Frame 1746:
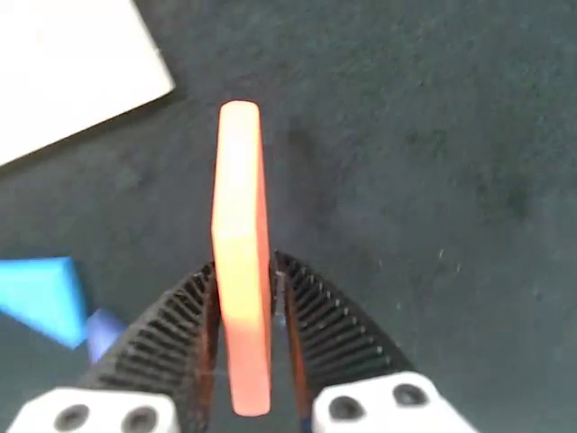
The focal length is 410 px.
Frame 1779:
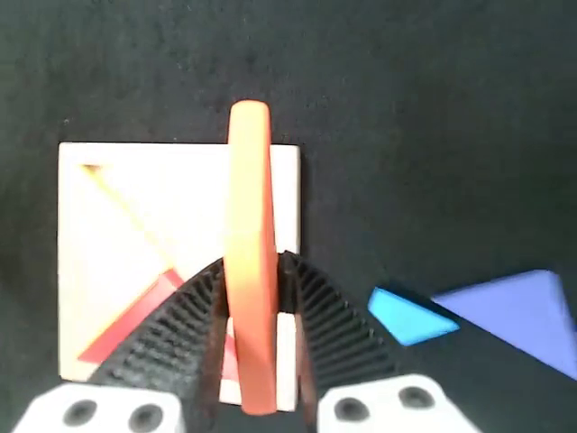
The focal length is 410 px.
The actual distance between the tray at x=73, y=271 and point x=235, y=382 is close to 10.1 centimetres.
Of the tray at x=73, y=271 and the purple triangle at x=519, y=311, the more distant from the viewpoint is the tray.
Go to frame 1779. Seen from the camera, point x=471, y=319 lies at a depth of 17.7 centimetres.
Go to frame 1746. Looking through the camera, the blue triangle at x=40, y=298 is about 14.9 centimetres away.
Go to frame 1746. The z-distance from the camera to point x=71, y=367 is 17.5 centimetres.
